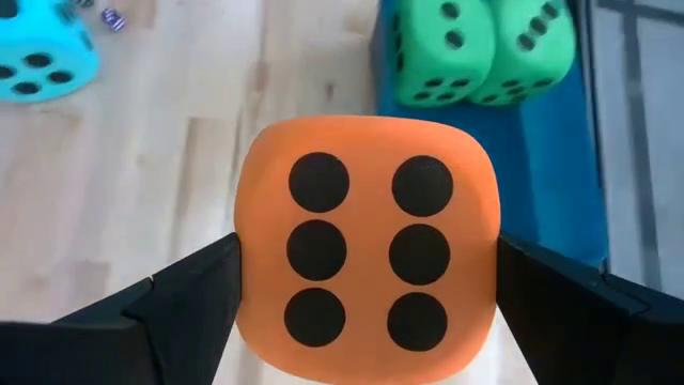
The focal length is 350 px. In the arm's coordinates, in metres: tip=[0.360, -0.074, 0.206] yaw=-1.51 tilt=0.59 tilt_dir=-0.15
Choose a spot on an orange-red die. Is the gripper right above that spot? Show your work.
Orange-red die: pixel (369, 217)
Spot straight below the gripper: (373, 249)
Error right in the image: about -0.004 m
Error up in the image: about 0.008 m
Image right, in the arm's axes = (cos(yaw), sin(yaw)) = (cos(-1.51), sin(-1.51)) = (0.061, -0.998)
Image up, in the arm's axes = (-sin(yaw), cos(yaw)) = (0.998, 0.061)
Move = error right * image right + error up * image up = -0.004 * (0.061, -0.998) + 0.008 * (0.998, 0.061) = (0.008, 0.004) m
Target = tip + move = (0.360, -0.074) + (0.008, 0.004) = (0.368, -0.070) m
Length of the move = sqrt(0.008^2 + 0.004^2) = 0.009 m
Lined up (within 0.02 m)? 0.009 < 0.02, so yes
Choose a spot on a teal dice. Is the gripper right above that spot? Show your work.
Teal dice: pixel (483, 51)
Spot straight below the gripper: (373, 249)
Error right in the image: about 0.129 m
Error up in the image: about 0.170 m
Image right, in the arm's axes = (cos(yaw), sin(yaw)) = (cos(-1.51), sin(-1.51)) = (0.061, -0.998)
Image up, in the arm's axes = (-sin(yaw), cos(yaw)) = (0.998, 0.061)
Move = error right * image right + error up * image up = 0.129 * (0.061, -0.998) + 0.170 * (0.998, 0.061) = (0.178, -0.118) m
Target = tip + move = (0.360, -0.074) + (0.178, -0.118) = (0.538, -0.192) m
Length of the move = sqrt(0.178^2 + (-0.118)^2) = 0.214 m
Lined up (within 0.02 m)? 0.214 >= 0.02, so no
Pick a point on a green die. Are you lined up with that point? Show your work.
Green die: pixel (442, 28)
Spot straight below the gripper: (373, 249)
Error right in the image: about 0.092 m
Error up in the image: about 0.186 m
Image right, in the arm's axes = (cos(yaw), sin(yaw)) = (cos(-1.51), sin(-1.51)) = (0.061, -0.998)
Image up, in the arm's axes = (-sin(yaw), cos(yaw)) = (0.998, 0.061)
Move = error right * image right + error up * image up = 0.092 * (0.061, -0.998) + 0.186 * (0.998, 0.061) = (0.191, -0.080) m
Target = tip + move = (0.360, -0.074) + (0.191, -0.080) = (0.551, -0.154) m
Length of the move = sqrt(0.191^2 + (-0.080)^2) = 0.207 m
Lined up (within 0.02 m)? 0.207 >= 0.02, so no
